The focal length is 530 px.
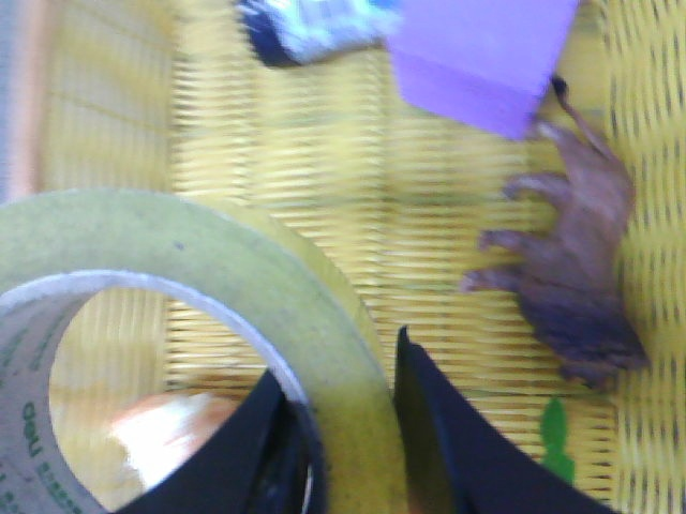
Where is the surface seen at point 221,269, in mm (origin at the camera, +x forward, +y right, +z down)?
(96, -21, 4)

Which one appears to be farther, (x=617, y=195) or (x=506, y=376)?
(x=506, y=376)

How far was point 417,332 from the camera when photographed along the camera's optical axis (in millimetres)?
249

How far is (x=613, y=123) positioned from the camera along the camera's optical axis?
234mm

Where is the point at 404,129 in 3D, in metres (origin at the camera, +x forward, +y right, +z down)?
(0.264, 0.032, -0.058)

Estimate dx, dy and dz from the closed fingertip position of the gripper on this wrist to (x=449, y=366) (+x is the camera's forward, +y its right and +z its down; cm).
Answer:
(12.8, 4.8, 2.5)

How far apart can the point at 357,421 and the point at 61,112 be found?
210 mm

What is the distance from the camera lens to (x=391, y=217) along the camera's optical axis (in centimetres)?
26.0

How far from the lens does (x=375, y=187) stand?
0.26 m

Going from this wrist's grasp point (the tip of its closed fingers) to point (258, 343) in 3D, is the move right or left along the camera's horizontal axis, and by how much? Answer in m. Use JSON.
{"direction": "left", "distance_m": 0.018}

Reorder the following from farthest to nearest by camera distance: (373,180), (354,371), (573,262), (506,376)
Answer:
(373,180), (506,376), (573,262), (354,371)

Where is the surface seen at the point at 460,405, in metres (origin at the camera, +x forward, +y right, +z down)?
(0.087, 0.020, 0.026)

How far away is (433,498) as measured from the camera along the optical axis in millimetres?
77

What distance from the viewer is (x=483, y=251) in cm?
24.9

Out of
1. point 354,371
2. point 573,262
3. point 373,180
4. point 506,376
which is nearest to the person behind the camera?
point 354,371

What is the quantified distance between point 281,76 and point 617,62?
0.524 feet

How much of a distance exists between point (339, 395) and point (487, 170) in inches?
7.21

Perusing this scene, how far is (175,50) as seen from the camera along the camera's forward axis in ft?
0.93

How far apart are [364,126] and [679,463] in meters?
0.20

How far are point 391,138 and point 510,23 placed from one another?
0.09 m

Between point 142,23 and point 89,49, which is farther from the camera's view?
point 142,23

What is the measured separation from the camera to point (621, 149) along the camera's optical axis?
0.23 m

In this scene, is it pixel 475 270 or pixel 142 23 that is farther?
pixel 142 23

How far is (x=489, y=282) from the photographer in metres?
0.24

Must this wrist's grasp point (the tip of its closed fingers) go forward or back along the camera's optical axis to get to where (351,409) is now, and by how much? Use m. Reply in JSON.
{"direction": "back", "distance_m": 0.019}

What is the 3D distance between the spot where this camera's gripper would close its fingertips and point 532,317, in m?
0.13
